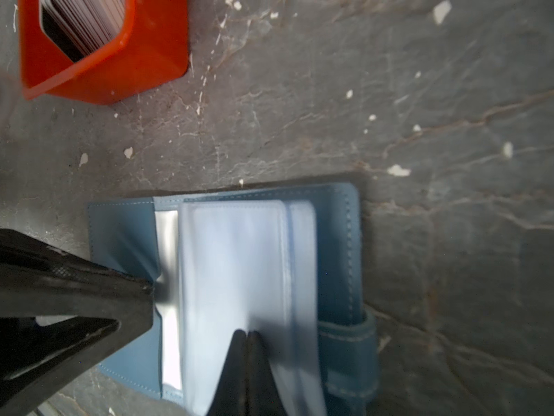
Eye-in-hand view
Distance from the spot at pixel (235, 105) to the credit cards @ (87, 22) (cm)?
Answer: Approximately 8.2 cm
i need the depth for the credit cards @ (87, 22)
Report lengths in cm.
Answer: Approximately 10.1 cm
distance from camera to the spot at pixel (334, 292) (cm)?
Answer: Approximately 8.9 cm
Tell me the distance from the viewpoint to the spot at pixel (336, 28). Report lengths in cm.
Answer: Approximately 9.2 cm
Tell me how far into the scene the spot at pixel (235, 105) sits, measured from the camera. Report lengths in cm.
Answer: Approximately 10.8 cm
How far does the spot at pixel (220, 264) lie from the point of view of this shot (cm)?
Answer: Approximately 10.2 cm
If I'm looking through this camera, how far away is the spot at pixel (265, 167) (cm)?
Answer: Approximately 10.3 cm
